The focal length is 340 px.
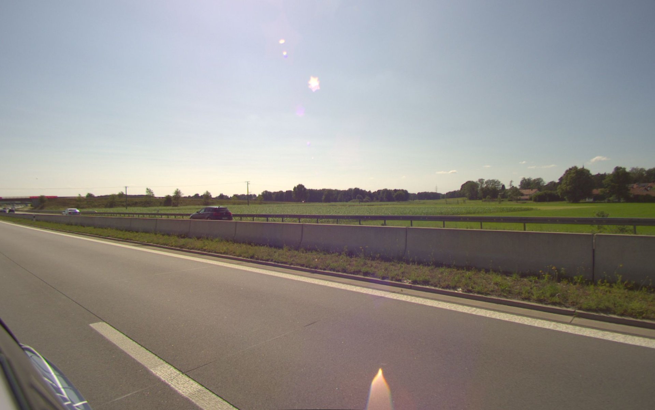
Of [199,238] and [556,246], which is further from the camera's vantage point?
[199,238]

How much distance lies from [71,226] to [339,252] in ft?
91.0

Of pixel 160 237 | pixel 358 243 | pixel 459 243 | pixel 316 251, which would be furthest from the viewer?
pixel 160 237

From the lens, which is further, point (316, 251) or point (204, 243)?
point (204, 243)

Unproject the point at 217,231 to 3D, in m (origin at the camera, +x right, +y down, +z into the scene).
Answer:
(-4.17, 1.06, 13.49)

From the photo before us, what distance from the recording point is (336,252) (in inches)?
361

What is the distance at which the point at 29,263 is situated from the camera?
9.58 metres

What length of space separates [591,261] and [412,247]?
3.26m

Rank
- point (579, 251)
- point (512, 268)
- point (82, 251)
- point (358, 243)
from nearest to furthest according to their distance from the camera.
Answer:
point (579, 251), point (512, 268), point (358, 243), point (82, 251)

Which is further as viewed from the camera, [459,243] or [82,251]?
[82,251]

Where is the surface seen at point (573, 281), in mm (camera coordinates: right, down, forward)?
(4054, 1207, 5488)

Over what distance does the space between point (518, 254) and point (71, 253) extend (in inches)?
541

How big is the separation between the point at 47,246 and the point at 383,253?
46.6 ft

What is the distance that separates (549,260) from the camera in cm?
615

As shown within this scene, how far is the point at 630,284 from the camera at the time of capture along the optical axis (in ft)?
17.0

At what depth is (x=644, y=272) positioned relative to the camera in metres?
5.27

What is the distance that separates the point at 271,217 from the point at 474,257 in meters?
23.5

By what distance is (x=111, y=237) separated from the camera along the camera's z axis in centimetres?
1798

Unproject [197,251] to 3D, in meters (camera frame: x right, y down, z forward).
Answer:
(-4.36, 1.62, 11.83)

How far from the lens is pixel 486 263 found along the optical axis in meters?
6.73

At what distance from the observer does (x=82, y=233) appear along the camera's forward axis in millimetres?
21511

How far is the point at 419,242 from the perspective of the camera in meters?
7.80

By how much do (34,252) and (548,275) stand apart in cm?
1556
